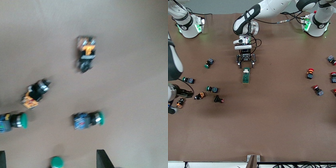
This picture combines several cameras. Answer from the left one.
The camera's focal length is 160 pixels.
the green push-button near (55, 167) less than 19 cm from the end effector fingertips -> no
